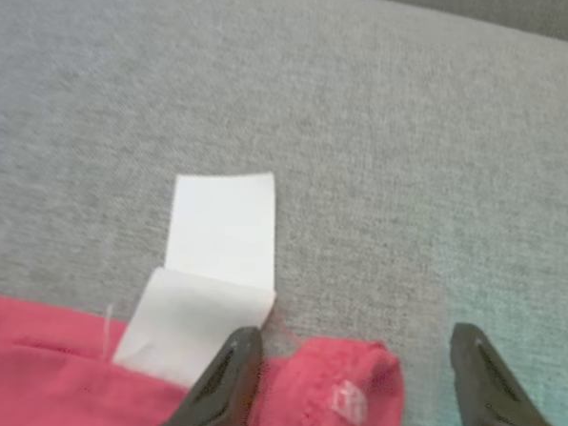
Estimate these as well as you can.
How far away from the viewer does the white label at column 213, row 274 sit? Tell me briefly. About 113 millimetres.
Say the depth of point column 312, row 238. Tell me briefly. The depth is 122 millimetres.
what depth is point column 39, row 351 at
Tell me briefly. 93 millimetres.
